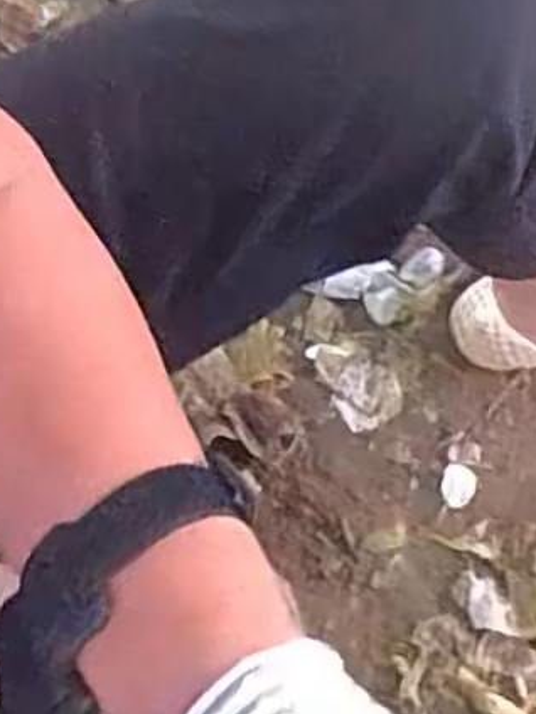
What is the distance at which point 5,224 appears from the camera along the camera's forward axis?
35.7cm

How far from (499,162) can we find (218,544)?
207 millimetres

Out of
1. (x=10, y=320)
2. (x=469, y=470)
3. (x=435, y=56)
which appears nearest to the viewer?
(x=10, y=320)

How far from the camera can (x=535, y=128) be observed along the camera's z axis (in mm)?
419

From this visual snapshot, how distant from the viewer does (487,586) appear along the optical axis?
2.397ft

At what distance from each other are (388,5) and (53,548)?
0.761 ft

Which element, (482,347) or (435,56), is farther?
(482,347)

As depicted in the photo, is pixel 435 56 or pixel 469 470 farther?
pixel 469 470

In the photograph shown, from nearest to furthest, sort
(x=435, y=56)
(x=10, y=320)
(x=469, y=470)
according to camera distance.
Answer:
(x=10, y=320) → (x=435, y=56) → (x=469, y=470)

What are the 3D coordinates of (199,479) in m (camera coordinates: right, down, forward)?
(-0.021, 0.036, 0.330)

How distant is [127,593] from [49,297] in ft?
0.34

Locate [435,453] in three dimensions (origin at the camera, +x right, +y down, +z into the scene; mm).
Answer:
(121, 69, 776)

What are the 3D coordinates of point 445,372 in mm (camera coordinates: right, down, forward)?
(134, 11, 805)

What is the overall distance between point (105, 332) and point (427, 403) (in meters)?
0.48

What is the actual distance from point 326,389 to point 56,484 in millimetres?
475

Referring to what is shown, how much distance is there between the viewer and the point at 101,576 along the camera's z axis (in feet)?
1.01

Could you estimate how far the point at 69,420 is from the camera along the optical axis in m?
0.33

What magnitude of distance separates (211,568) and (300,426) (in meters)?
0.48

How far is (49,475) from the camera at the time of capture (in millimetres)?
332

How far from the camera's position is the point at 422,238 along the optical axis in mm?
835

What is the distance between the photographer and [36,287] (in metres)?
0.35

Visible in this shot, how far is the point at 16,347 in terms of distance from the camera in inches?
13.39
